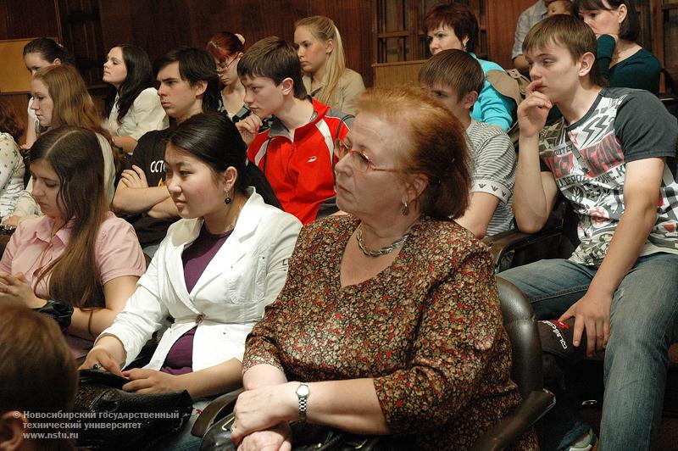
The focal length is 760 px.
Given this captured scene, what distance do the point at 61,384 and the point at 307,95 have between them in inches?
87.7

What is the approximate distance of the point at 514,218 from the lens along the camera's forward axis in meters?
2.85

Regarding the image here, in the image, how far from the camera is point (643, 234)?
212cm

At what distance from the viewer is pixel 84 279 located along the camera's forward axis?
7.53 ft

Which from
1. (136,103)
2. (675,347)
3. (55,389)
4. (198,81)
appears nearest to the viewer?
(55,389)

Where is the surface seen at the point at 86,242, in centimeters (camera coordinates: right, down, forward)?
(-77, 5, 232)

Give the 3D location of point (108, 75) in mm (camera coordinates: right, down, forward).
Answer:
(-1406, -916, 4617)

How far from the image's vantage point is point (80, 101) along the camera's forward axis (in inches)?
142

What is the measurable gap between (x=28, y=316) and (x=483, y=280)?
811mm

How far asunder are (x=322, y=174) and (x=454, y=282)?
5.36ft

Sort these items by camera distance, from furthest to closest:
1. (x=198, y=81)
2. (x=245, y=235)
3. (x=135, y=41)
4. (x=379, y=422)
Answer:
(x=135, y=41) → (x=198, y=81) → (x=245, y=235) → (x=379, y=422)

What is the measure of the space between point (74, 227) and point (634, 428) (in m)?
1.69

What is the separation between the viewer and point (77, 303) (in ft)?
7.52

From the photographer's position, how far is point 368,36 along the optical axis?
5684 millimetres

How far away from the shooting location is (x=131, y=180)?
3217 millimetres

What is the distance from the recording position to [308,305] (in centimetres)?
158

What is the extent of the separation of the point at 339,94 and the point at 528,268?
2080mm

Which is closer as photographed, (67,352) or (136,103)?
(67,352)

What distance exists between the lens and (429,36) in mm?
3994

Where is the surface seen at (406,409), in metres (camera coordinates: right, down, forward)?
(0.12, 0.33, 1.38)

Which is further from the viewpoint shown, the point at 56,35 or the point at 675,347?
the point at 56,35

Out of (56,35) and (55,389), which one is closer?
(55,389)

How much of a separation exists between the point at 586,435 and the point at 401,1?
153 inches
